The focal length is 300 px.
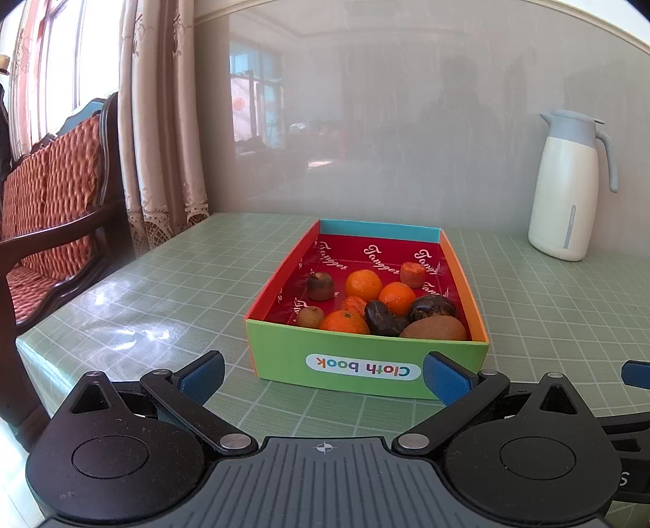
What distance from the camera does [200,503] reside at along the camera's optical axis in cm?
4.0

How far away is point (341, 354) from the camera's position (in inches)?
7.69

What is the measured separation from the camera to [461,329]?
21.3cm

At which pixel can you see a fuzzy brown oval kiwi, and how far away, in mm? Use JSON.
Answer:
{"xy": [435, 329], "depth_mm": 211}

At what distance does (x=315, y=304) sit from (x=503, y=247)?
0.366 m

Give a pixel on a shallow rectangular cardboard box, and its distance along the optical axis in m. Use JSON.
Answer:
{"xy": [368, 362], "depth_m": 0.194}

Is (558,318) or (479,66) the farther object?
(479,66)

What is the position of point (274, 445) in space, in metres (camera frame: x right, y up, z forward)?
(-0.011, -0.036, 0.059)

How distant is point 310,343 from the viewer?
0.641ft

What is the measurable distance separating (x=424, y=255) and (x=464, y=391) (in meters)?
0.318

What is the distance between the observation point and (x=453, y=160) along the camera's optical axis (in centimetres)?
52.9

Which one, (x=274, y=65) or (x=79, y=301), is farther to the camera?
(x=274, y=65)

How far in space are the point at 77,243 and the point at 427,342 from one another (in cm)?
94.1

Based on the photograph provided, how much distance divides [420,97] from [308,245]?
15.70 inches

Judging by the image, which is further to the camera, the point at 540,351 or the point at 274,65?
the point at 274,65

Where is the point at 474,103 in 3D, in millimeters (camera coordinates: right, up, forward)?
(290, 343, 463)

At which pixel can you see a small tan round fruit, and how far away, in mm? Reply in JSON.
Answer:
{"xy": [310, 317], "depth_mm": 265}

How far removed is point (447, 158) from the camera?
0.531 m

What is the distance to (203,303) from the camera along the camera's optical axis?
32.8 centimetres

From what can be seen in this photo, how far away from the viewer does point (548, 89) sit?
386mm
